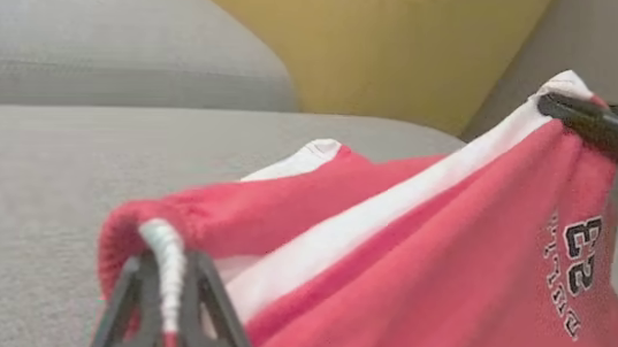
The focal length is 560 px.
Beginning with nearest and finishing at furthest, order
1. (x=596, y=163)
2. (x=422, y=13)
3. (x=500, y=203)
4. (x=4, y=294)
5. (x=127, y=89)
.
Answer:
1. (x=4, y=294)
2. (x=500, y=203)
3. (x=596, y=163)
4. (x=127, y=89)
5. (x=422, y=13)

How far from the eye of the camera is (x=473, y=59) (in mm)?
854

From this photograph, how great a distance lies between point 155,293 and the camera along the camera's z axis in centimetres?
8.5

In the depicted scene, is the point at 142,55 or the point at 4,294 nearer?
the point at 4,294

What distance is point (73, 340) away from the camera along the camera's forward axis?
0.177 m

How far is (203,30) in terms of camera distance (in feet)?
2.237

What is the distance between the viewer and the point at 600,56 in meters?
0.893

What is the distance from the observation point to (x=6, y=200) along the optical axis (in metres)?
0.226

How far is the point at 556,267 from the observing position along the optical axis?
267 millimetres

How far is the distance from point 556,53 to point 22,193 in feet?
2.813

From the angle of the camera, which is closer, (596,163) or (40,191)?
(40,191)

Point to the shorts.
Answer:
[432,337]

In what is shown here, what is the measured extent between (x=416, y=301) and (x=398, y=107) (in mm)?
662

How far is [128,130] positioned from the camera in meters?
0.339

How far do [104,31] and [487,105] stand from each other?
0.647m

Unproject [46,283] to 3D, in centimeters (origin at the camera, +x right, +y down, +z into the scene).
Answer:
(-9.7, 4.1, 19.3)

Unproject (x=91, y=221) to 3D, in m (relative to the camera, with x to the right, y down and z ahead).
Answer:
(-0.096, 0.021, 0.237)

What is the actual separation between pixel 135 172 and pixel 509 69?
79.5 cm
